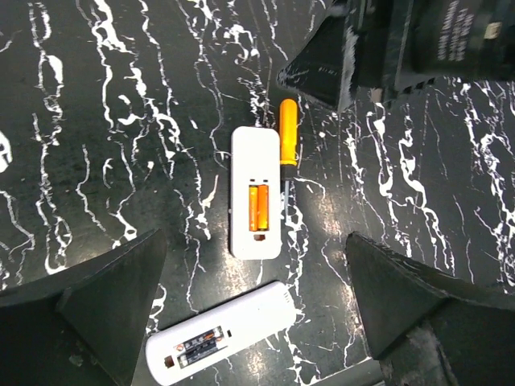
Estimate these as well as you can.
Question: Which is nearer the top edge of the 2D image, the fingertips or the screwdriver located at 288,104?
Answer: The screwdriver located at 288,104.

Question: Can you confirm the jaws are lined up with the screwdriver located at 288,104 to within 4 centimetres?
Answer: No.

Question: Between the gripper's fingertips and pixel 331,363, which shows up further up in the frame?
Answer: The gripper's fingertips.

